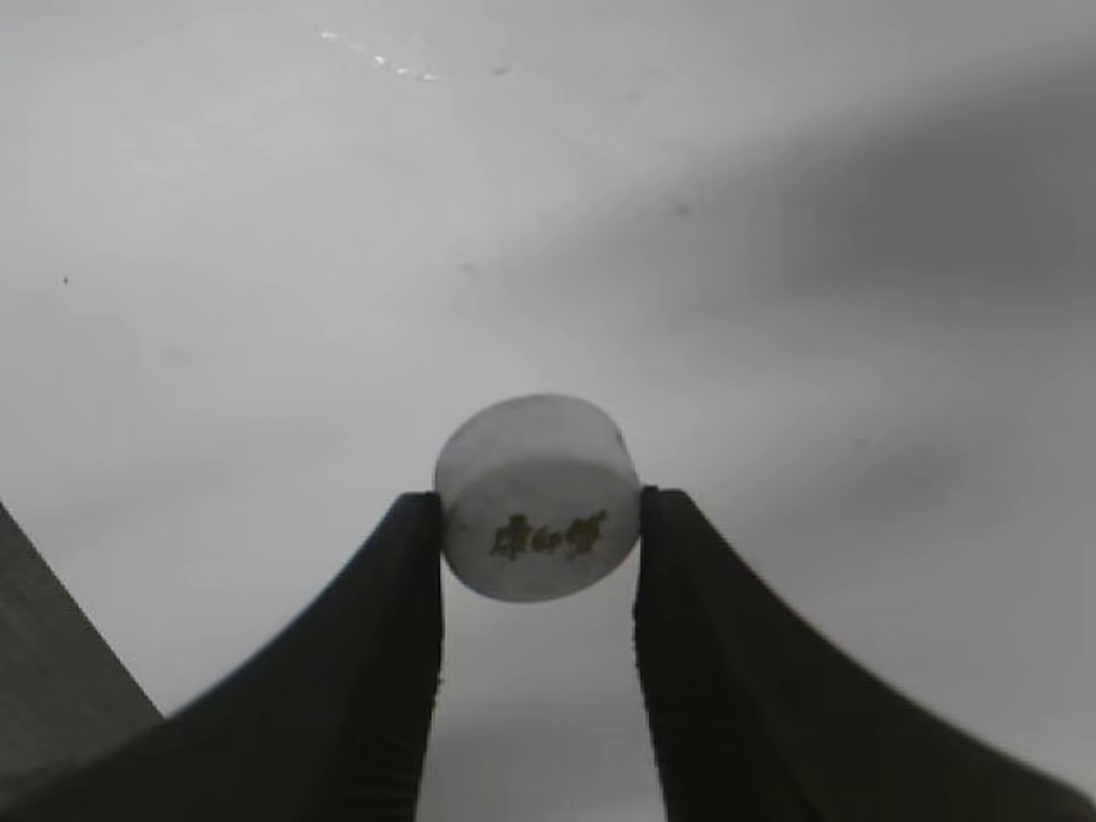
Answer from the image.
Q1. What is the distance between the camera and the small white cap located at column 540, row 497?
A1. 10.7 centimeters

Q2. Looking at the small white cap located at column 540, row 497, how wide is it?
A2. 2.6 centimeters

